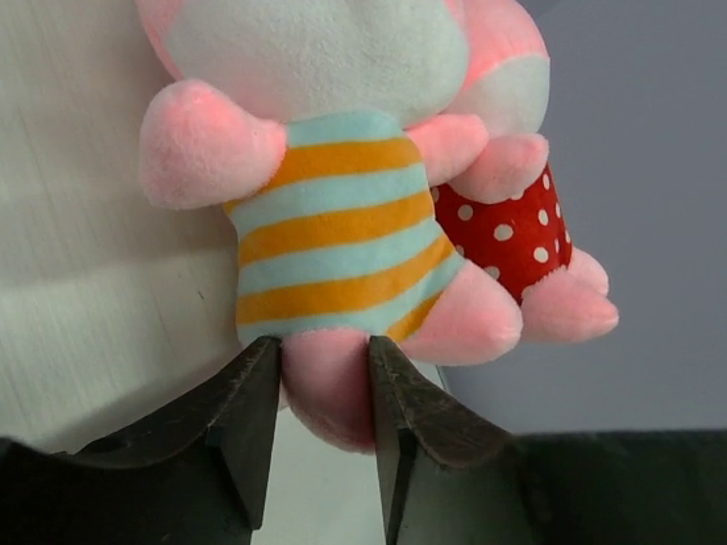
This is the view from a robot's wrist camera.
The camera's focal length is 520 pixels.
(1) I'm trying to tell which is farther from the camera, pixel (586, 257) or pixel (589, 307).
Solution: pixel (586, 257)
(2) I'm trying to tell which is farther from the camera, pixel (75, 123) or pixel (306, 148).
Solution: pixel (75, 123)
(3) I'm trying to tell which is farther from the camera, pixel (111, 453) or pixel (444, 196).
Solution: pixel (444, 196)
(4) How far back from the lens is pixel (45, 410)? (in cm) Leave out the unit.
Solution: 12.8
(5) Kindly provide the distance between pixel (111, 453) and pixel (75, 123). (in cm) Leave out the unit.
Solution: 13.0
